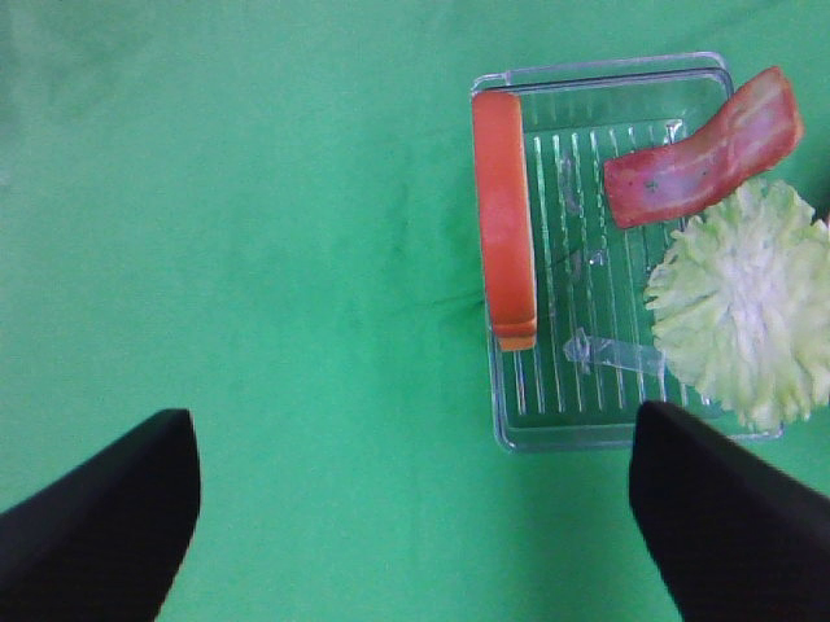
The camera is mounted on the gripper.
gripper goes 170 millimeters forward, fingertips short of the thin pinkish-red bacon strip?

yep

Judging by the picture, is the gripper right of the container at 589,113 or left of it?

left

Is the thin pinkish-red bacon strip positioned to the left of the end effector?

nope

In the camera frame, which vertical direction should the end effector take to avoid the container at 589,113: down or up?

down

